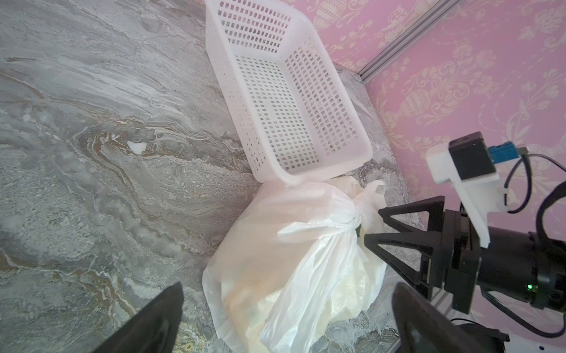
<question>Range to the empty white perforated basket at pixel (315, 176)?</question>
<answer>Around 12.3 in.</answer>
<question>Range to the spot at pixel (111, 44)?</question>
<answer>Around 12.6 in.</answer>
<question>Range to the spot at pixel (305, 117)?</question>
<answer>Around 20.0 in.</answer>
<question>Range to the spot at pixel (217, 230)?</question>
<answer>Around 12.2 in.</answer>
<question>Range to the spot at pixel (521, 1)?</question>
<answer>Around 20.7 in.</answer>
